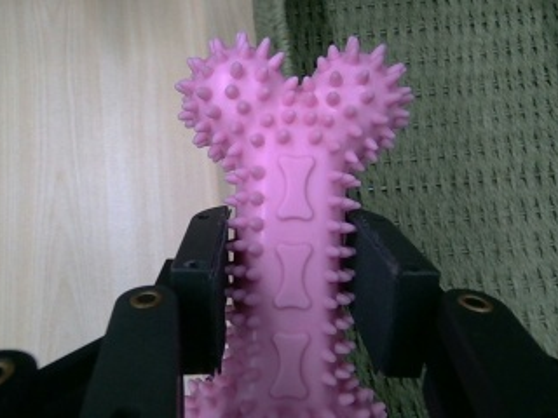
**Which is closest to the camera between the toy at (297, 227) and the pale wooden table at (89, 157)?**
toy

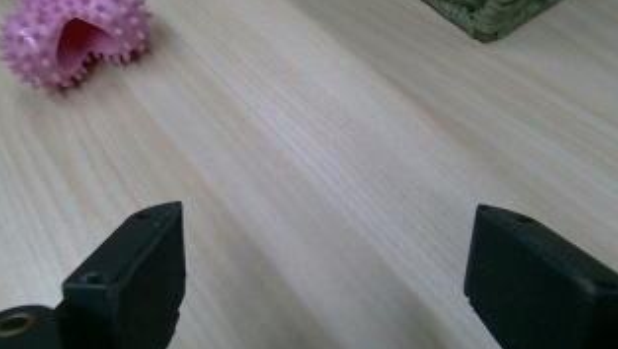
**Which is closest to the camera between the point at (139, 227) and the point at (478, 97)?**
point at (139, 227)

